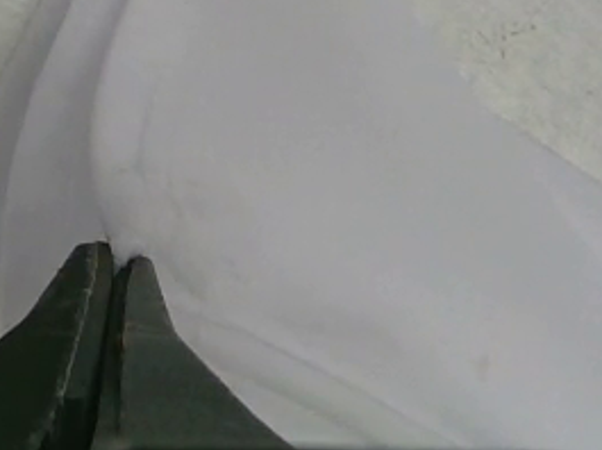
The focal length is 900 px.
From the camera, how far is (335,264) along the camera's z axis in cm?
24.4

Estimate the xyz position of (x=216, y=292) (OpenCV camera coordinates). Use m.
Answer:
(-0.022, 0.017, 0.231)

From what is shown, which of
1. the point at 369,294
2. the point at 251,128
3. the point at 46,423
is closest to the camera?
the point at 46,423

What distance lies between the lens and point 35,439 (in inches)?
2.81

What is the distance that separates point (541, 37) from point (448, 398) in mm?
105

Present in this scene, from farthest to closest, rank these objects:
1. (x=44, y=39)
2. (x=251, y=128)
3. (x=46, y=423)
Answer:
(x=251, y=128) → (x=44, y=39) → (x=46, y=423)

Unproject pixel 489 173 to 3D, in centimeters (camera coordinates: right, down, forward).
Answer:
(5.1, -1.4, 25.9)

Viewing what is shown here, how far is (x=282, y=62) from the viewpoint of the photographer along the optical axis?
0.731 ft

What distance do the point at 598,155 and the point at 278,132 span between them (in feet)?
0.34

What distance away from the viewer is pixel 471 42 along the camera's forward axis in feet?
0.81

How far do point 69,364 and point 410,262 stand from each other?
0.17 metres

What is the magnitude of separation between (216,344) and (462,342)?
75 millimetres

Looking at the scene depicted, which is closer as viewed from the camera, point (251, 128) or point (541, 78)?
point (251, 128)

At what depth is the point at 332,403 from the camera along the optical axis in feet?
0.84

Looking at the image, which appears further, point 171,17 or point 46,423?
point 171,17

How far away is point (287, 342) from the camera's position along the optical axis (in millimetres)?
244

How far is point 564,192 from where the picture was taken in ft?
0.90

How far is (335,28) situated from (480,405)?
0.399 ft

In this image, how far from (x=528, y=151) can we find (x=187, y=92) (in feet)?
0.34

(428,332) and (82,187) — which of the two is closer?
(82,187)

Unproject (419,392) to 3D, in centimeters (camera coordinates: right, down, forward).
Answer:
(3.2, 4.7, 26.7)

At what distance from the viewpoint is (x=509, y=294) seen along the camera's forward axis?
0.27m

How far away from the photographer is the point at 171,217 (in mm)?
220
